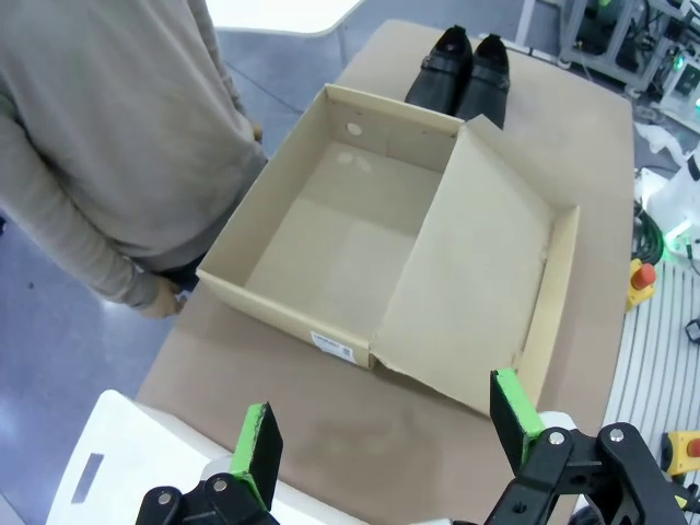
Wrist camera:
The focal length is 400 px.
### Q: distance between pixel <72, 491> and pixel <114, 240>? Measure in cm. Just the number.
38.3

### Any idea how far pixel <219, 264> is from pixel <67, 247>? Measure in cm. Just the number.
22.5

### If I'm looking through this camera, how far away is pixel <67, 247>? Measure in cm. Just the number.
44.1

